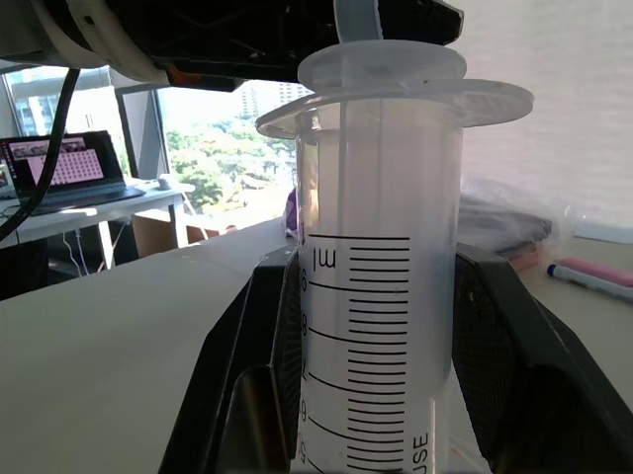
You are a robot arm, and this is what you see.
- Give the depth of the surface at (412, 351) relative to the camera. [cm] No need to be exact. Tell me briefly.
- I'd estimate 8 cm.
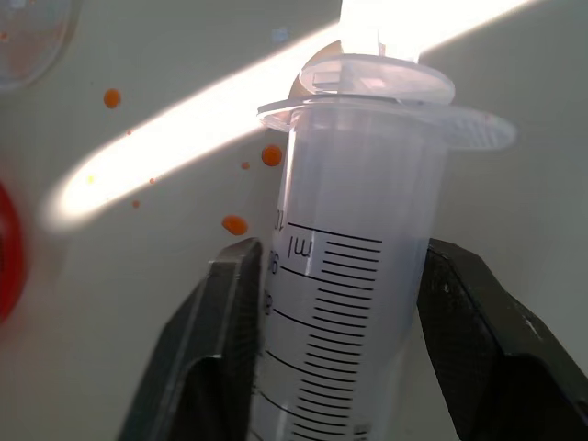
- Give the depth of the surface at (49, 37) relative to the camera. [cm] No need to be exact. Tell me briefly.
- I'd estimate 14 cm.
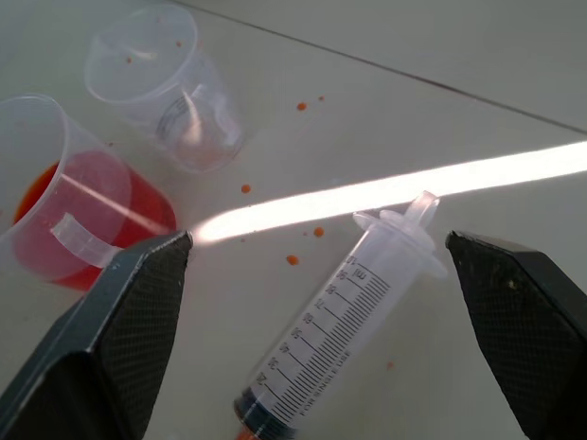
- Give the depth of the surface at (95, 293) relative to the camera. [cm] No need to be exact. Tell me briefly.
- I'd estimate 6 cm.
